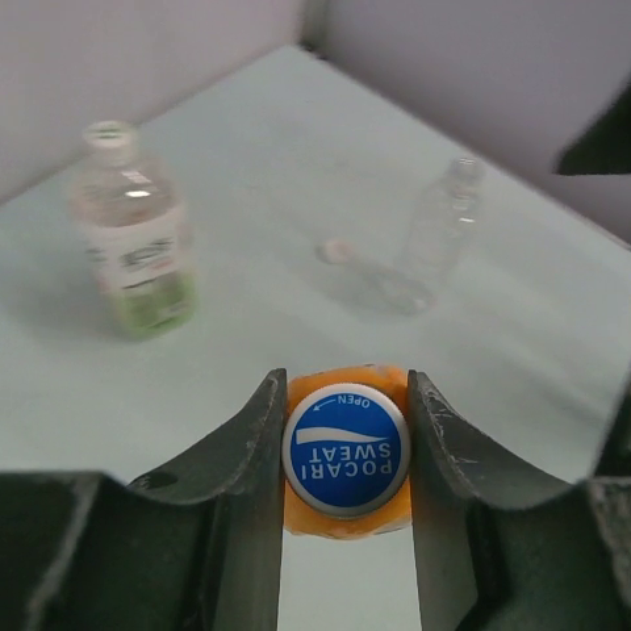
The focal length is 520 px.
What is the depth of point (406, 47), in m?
0.817
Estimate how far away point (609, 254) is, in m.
0.735
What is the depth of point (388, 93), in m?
0.890
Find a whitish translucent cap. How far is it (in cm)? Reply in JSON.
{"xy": [111, 138], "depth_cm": 36.5}
